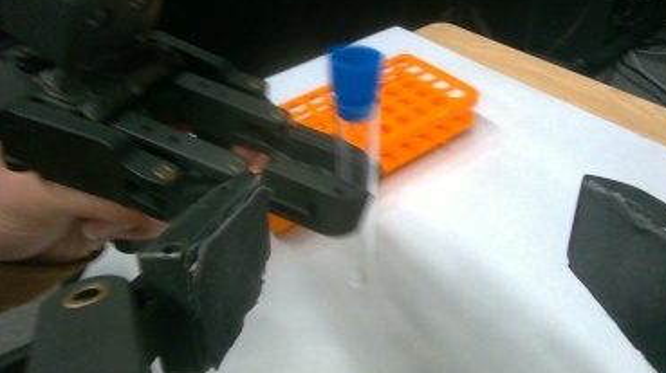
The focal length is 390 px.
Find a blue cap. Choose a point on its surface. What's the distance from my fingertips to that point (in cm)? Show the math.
Where the fingertips would meet: at (411, 198), depth ≈ 11.2 cm
Blue cap: at (356, 60), depth ≈ 11.8 cm
Forward = object depth − fingertip depth = 11.8 − 11.2 = 0.6 cm
Right of the fingertips ≈ -1.6 cm
Down from the fingertips ≈ -4.1 cm
Total distance = √(forward² + right² + down²) = √(0.6² + (-1.6)² + (-4.1)²) = 4.4 cm
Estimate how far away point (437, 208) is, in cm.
34.6
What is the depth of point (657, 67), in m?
1.627
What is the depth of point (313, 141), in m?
0.159
